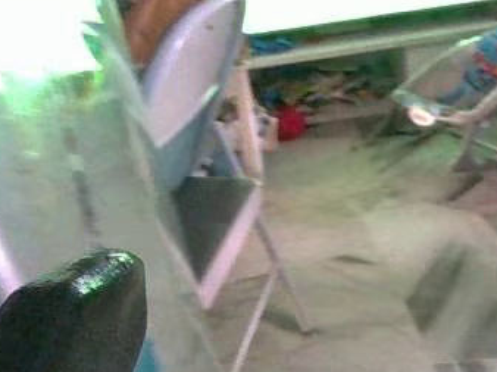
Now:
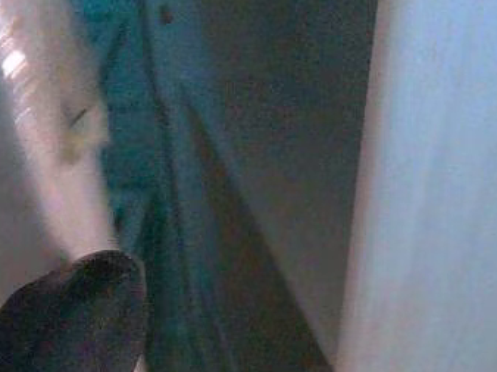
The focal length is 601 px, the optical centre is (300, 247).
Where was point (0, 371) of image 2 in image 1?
on the gripper
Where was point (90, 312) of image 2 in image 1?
on the gripper
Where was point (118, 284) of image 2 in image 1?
on the gripper
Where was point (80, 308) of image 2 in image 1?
on the gripper
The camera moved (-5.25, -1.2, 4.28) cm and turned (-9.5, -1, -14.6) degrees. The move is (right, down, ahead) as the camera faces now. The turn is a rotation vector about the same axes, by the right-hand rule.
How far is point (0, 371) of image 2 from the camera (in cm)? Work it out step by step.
Same point in image 1: it moves with the camera, so can't triangulate
Depth ~ 6.4 cm
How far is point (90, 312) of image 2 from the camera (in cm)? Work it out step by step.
Same point in image 1: it moves with the camera, so can't triangulate
Depth ~ 7.8 cm
